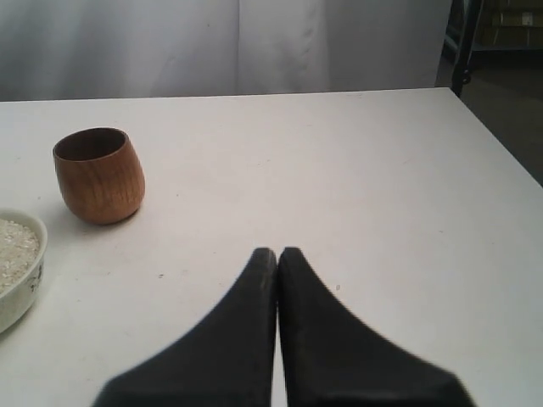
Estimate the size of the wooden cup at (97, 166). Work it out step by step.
Real size ≈ 9.8 cm
Edge pixels: (88, 129), (111, 222)
Size in the image = √((111 - 88)² + (222 - 129)²) = 96 px
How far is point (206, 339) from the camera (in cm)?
7.1
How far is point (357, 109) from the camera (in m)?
0.638
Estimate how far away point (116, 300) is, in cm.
34.2
